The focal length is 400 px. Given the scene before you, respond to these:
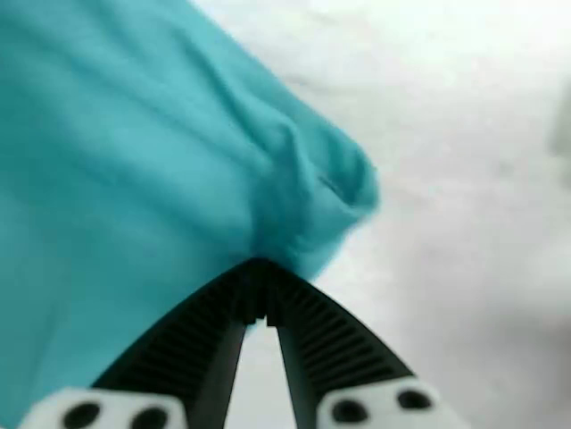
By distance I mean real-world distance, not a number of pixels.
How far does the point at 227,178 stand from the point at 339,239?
1.64 inches

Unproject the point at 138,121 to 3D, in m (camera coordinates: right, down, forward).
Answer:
(-0.037, -0.024, 0.109)

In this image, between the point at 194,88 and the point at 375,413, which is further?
the point at 194,88

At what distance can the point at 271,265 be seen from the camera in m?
0.129

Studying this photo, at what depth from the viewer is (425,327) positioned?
162 mm

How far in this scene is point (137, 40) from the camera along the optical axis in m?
0.098

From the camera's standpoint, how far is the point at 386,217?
130 millimetres

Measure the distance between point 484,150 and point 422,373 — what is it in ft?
0.361

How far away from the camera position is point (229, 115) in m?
0.109

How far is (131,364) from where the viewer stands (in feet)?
0.283

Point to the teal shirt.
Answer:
[135,160]

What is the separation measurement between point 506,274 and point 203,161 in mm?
112

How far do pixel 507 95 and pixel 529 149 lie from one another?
0.020 metres

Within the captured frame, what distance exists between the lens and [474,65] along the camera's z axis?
4.01 inches

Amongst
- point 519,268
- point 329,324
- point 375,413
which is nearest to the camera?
point 375,413

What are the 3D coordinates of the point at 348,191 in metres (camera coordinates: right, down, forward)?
(0.022, -0.005, 0.121)

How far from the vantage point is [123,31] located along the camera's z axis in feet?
0.317

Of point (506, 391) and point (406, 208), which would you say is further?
point (506, 391)
